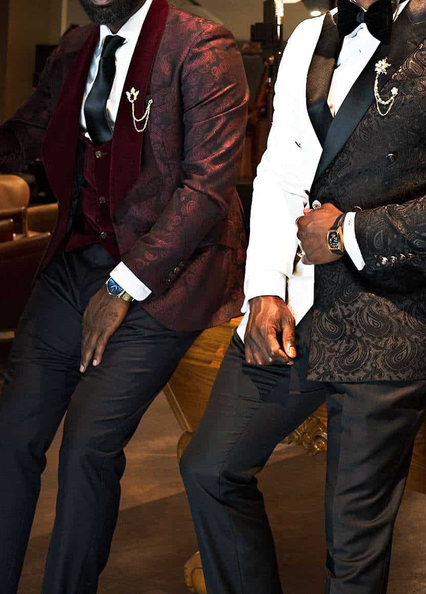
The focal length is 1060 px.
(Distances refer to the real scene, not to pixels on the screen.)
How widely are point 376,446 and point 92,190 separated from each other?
91 centimetres

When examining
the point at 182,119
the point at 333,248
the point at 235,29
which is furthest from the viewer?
the point at 235,29

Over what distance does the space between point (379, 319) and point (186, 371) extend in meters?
0.91

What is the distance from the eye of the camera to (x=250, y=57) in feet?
38.1

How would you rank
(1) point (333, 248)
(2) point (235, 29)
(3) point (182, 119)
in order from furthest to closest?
(2) point (235, 29)
(3) point (182, 119)
(1) point (333, 248)

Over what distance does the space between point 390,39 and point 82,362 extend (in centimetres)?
95

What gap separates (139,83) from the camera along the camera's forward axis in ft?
7.80

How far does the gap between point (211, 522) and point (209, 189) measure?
28.1 inches

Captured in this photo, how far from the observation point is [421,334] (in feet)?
6.53

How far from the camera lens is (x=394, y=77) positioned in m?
1.95

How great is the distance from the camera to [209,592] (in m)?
2.19

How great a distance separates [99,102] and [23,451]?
800 millimetres

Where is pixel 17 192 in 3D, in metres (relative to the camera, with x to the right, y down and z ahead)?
(-1.39, -0.74, 7.59)

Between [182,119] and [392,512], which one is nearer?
[392,512]

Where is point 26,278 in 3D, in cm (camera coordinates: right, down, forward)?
(-104, -11, 598)

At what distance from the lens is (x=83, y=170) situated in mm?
2469

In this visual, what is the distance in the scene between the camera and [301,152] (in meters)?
2.15

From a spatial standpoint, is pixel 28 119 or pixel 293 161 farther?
pixel 28 119

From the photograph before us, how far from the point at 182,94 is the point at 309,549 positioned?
1.65 metres

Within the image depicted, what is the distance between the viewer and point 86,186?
2465 millimetres

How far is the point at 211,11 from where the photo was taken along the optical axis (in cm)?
1380

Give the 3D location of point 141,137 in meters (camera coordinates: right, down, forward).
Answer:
(-0.16, -0.35, 2.37)

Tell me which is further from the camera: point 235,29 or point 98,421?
point 235,29
